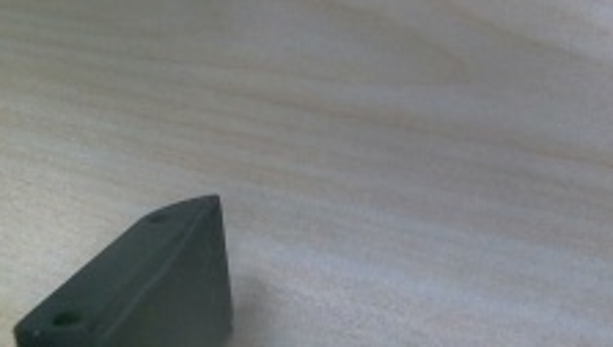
If I'm looking through this camera, how far away is the surface at 207,67?
5.5 inches
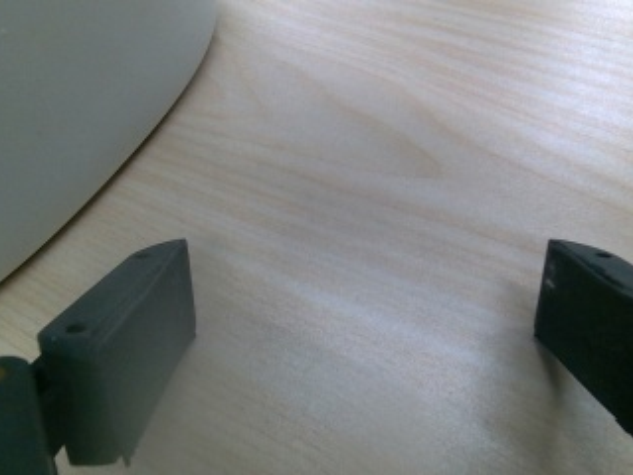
If I'm looking through this camera, how far away is the surface at 444,115?
5.5 inches
